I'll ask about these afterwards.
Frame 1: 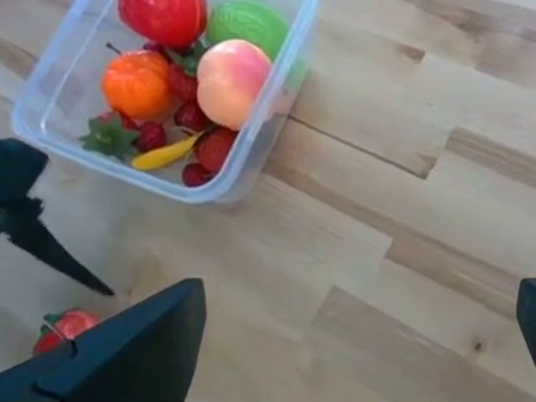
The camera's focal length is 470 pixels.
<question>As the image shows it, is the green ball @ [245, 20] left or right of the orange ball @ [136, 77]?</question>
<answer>Right</answer>
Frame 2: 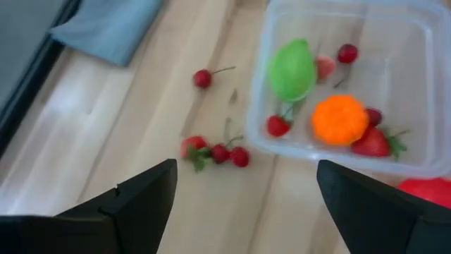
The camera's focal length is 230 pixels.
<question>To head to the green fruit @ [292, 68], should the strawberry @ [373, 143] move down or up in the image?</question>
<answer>Up</answer>
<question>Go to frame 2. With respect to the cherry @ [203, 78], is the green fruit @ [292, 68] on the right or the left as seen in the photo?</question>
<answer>Right</answer>
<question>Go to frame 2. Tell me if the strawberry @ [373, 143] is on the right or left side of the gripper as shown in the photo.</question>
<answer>Right</answer>
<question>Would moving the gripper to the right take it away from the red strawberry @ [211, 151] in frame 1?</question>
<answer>Yes</answer>
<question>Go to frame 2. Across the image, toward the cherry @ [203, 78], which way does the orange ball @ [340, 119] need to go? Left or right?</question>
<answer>Left</answer>
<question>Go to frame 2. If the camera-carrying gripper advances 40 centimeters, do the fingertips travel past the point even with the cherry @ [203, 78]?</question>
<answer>Yes</answer>
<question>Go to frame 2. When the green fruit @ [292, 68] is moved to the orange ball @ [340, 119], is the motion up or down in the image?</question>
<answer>Down</answer>
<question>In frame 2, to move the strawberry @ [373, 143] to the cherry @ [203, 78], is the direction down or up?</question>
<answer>Up</answer>
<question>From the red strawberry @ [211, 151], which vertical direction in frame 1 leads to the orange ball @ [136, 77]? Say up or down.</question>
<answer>Up</answer>
